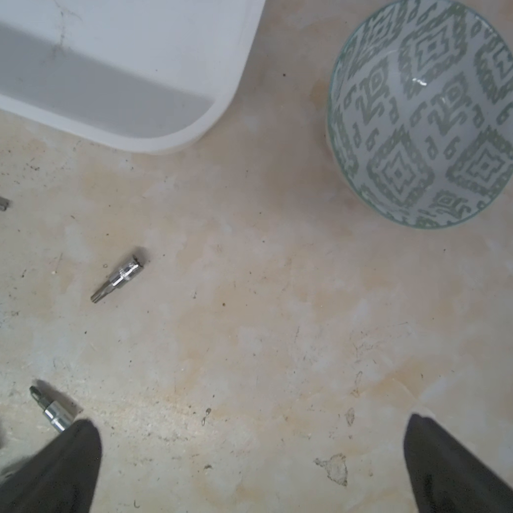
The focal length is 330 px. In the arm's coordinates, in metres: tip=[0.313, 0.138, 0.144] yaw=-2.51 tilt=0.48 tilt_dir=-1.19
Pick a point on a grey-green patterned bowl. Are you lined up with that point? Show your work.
Grey-green patterned bowl: pixel (427, 94)
Where the gripper would land: (231, 311)
Error right in the image: about 0.130 m
Error up in the image: about 0.137 m
Image right, in the arm's axes = (cos(yaw), sin(yaw)) = (cos(-2.51), sin(-2.51)) = (-0.807, -0.590)
Image up, in the arm's axes = (-sin(yaw), cos(yaw)) = (0.590, -0.807)
Move = error right * image right + error up * image up = 0.130 * (-0.807, -0.590) + 0.137 * (0.590, -0.807) = (-0.024, -0.187) m
Target = tip + move = (0.313, 0.138) + (-0.024, -0.187) = (0.289, -0.049) m
Length of the move = sqrt((-0.024)^2 + (-0.187)^2) = 0.189 m
Lined up (within 0.02 m)? 0.189 >= 0.02, so no
